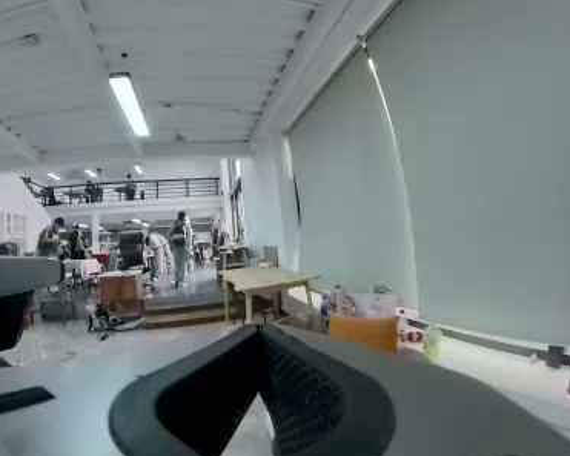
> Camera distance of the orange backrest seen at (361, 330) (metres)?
1.179 metres.
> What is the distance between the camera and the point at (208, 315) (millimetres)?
3166 millimetres.
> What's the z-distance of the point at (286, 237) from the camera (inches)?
120.0 inches.
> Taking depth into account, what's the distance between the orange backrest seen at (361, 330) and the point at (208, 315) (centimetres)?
260.0 centimetres.
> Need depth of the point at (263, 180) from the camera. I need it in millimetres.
3614 millimetres.
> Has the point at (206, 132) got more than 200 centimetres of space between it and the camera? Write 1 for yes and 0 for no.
1
